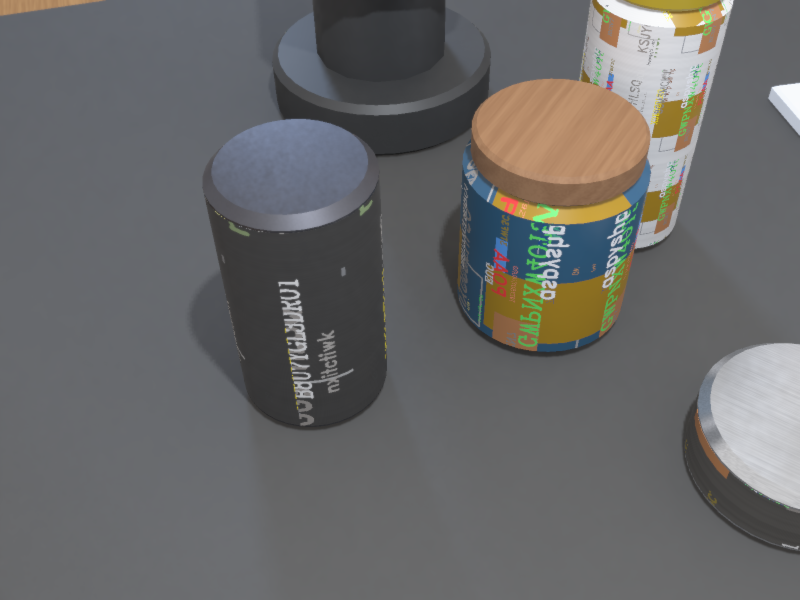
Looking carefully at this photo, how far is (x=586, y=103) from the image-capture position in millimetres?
396

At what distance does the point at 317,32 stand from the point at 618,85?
20.8 cm

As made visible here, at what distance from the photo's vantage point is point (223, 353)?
1.436ft

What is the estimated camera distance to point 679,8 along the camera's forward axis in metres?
0.382

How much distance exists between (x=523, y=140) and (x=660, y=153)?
0.091 m

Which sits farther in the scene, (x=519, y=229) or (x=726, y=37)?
(x=726, y=37)

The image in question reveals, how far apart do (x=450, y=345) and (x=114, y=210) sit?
0.211 metres

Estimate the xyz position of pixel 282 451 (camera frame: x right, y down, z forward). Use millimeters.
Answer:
(-51, 66, 398)

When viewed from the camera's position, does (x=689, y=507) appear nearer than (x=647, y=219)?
Yes

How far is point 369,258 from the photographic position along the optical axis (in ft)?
1.155

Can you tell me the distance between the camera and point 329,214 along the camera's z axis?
1.060 ft

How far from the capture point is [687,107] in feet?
1.371

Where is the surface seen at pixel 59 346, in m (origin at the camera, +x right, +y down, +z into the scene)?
(-0.164, 0.022, 0.442)

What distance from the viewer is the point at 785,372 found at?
379 millimetres

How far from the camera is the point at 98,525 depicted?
0.374m

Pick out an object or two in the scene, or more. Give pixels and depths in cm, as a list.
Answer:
- jar [550, 212]: 37.2 cm

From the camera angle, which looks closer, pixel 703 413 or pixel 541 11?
pixel 703 413

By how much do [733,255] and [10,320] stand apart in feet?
1.214
